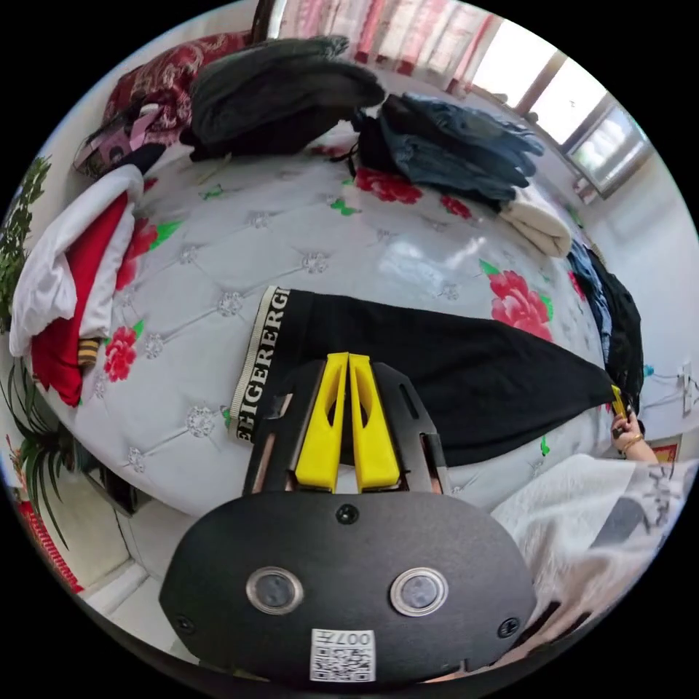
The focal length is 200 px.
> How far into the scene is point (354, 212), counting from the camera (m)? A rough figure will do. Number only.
0.29
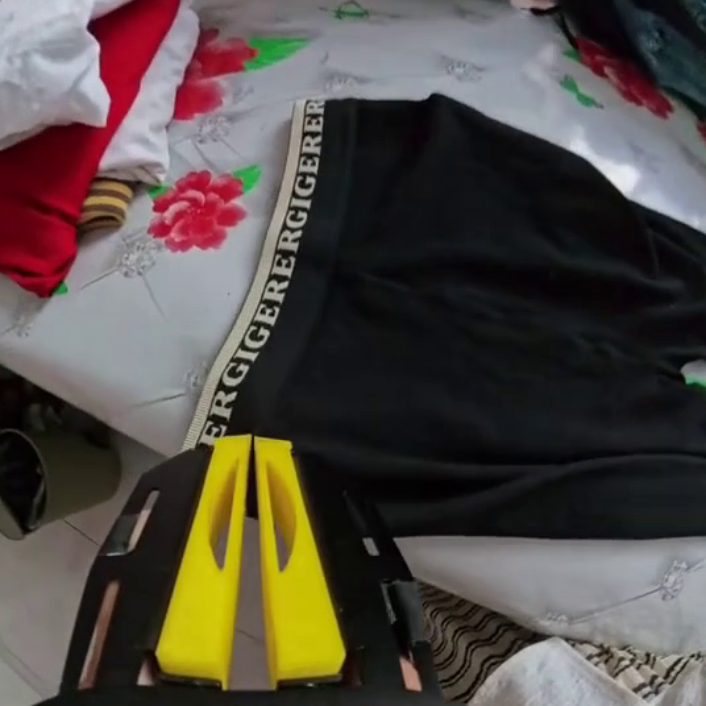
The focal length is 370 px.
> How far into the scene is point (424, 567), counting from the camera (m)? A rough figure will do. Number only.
0.21
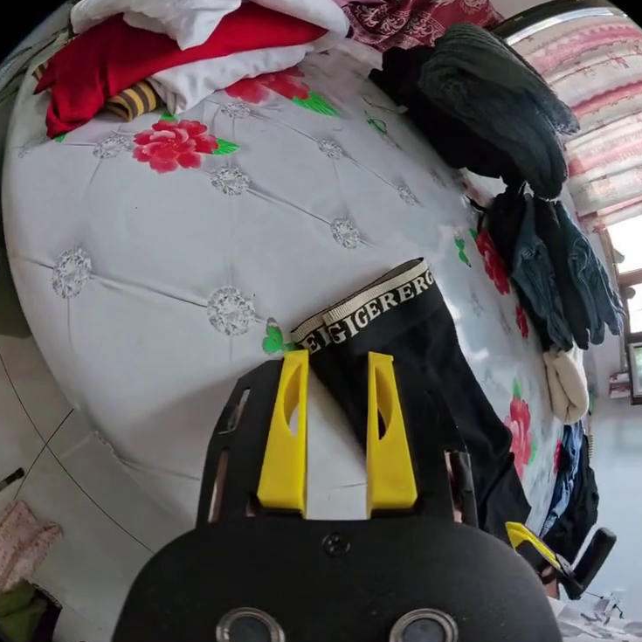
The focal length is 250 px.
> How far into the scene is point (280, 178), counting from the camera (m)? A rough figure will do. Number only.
0.22
